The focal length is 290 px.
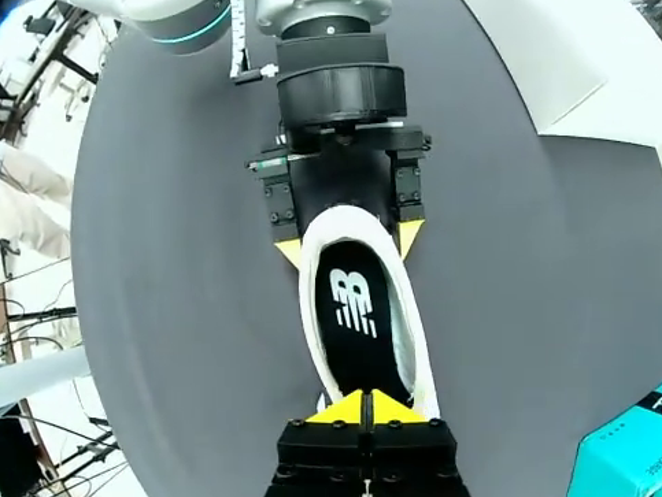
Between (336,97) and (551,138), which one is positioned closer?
(336,97)

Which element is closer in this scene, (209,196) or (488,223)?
(488,223)

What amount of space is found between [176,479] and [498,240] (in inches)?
20.50

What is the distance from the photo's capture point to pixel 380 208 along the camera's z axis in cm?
26.7

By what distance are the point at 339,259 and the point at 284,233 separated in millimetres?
48

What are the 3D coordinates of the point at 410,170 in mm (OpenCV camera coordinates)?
(59, -61, 209)

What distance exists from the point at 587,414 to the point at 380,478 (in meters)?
0.375

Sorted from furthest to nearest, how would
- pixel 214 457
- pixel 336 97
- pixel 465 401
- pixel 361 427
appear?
pixel 214 457 → pixel 465 401 → pixel 336 97 → pixel 361 427

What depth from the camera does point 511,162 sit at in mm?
257

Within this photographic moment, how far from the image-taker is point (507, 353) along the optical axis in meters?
0.237

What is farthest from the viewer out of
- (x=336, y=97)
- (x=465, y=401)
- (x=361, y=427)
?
(x=465, y=401)

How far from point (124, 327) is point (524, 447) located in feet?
1.709

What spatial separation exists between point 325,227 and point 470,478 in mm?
325

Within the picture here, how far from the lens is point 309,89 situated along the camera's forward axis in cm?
12.2

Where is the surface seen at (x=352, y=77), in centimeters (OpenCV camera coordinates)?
(0.7, -8.0, 11.7)

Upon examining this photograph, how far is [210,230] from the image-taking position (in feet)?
0.945

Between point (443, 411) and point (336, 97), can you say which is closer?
point (336, 97)

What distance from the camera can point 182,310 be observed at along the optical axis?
0.284 m

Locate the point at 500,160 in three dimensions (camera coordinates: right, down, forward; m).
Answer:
(0.175, -0.100, 0.258)

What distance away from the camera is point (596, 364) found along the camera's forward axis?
21.6 cm

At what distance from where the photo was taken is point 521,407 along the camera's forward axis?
227mm

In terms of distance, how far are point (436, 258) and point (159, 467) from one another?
0.470m

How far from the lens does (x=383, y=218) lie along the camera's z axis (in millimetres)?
266
